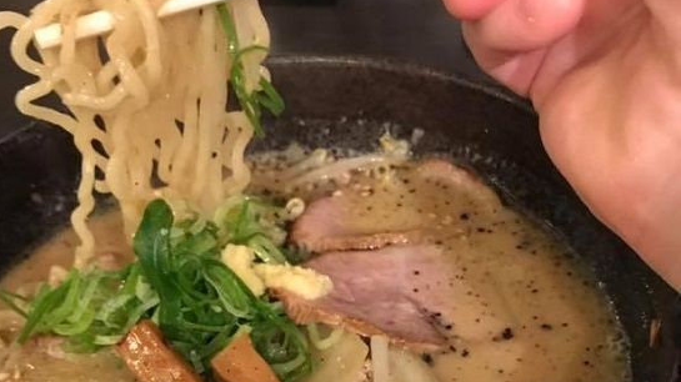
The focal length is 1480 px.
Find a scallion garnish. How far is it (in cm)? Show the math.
Location: (176, 291)
Opposite edges: (4, 301), (284, 261)
Span in the image = √((284 − 4)² + (301 − 261)²) = 283 px
True span ≈ 7.5 cm
Distance from the camera = focal length × true span ÷ span in the image = 1480 × 7.5 ÷ 283 = 39.2 cm
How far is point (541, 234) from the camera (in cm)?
43.3
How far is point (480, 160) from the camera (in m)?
0.449
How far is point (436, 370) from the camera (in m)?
0.390
